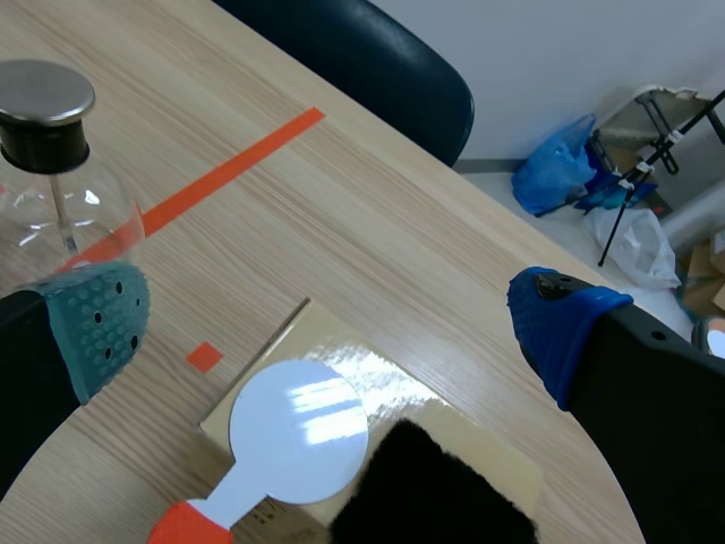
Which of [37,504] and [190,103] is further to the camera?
[190,103]

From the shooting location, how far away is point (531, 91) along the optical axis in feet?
5.08

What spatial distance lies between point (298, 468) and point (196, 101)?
16.32 inches

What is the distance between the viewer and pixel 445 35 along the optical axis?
1212 millimetres

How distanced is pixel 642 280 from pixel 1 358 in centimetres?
209.3

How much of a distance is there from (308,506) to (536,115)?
175.6 centimetres

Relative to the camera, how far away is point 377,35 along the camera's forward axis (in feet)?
1.91

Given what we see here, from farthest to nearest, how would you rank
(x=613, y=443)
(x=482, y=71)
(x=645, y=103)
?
(x=645, y=103) → (x=482, y=71) → (x=613, y=443)

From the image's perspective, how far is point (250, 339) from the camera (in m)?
0.35

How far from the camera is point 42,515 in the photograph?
24.6 cm

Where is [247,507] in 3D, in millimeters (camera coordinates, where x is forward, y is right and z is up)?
(193, -54, -105)

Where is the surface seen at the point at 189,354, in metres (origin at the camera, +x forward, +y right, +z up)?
(0.325, -0.133, -0.062)

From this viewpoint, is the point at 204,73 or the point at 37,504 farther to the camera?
the point at 204,73

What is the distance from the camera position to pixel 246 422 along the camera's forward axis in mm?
213

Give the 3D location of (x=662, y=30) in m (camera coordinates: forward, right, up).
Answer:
(1.560, 1.047, 0.857)

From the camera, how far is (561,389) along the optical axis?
0.311ft

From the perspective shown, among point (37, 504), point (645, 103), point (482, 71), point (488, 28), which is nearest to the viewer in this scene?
point (37, 504)

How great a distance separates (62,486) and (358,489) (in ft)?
0.60

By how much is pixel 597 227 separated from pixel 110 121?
6.253 ft

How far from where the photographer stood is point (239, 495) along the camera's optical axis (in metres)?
0.20

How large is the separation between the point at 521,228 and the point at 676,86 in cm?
191.5

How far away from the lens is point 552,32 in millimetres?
1364
